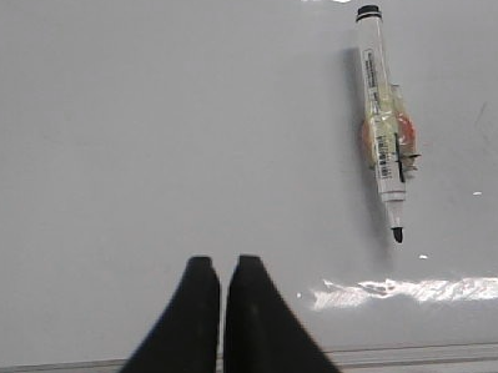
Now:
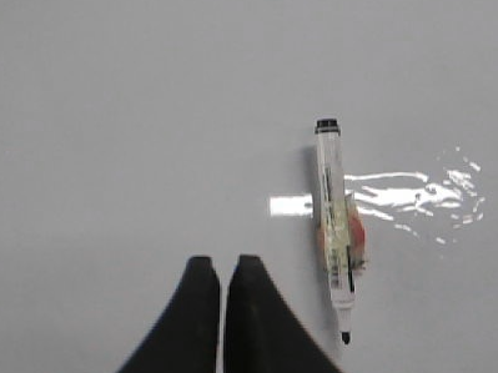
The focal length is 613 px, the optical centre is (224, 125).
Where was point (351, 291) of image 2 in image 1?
[401, 182]
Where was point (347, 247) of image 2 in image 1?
[395, 135]
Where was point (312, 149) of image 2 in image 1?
[353, 49]
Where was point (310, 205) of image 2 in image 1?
[352, 107]
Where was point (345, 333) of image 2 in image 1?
[397, 229]
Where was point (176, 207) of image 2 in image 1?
[209, 110]
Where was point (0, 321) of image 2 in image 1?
[19, 223]
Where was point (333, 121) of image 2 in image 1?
[375, 7]
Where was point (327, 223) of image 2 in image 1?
[372, 112]
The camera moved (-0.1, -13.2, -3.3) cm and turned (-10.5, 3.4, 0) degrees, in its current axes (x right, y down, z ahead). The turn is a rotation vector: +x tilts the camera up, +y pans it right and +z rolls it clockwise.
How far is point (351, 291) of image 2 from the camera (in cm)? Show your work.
In image 1: (401, 182)
Lens distortion: small
With the camera's turn undone = (401, 182) rotated by (10.5, -3.4, 0) degrees = (362, 69)
Shift in y = 69 − 291 = -222 px
Pixels from centre = 69 − 125 = -56 px
Depth = (focal length × move down − pixels from centre × move ahead) / shift = (613 × (-13.2) − (-56) × (-3.3)) / (-222) = (-8091.6 − 184.8) / (-222) = -8276.4 / (-222) = 37.3 cm
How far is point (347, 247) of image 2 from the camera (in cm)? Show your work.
In image 1: (395, 135)
Lens distortion: small
With the camera's turn undone = (395, 135) rotated by (10.5, -3.4, 0) degrees = (358, 22)
Shift in y = 22 − 247 = -225 px
Pixels from centre = 22 − 125 = -103 px
Depth = (focal length × move down − pixels from centre × move ahead) / shift = (613 × (-13.2) − (-103) × (-3.3)) / (-225) = (-8091.6 − 339.9) / (-225) = -8431.5 / (-225) = 37.5 cm
